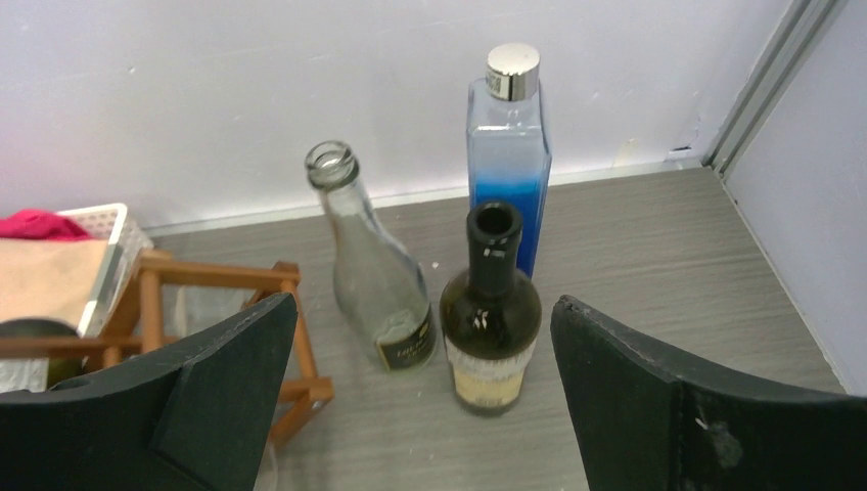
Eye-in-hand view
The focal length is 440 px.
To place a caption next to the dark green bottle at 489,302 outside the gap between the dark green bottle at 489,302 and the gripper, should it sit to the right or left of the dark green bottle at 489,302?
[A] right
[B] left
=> [A] right
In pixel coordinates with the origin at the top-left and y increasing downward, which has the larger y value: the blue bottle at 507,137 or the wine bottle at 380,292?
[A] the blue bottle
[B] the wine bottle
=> [B] the wine bottle
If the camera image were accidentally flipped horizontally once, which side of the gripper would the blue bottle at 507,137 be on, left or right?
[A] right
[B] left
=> [B] left
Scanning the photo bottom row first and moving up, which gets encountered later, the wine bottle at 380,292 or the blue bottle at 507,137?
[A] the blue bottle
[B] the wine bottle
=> [A] the blue bottle
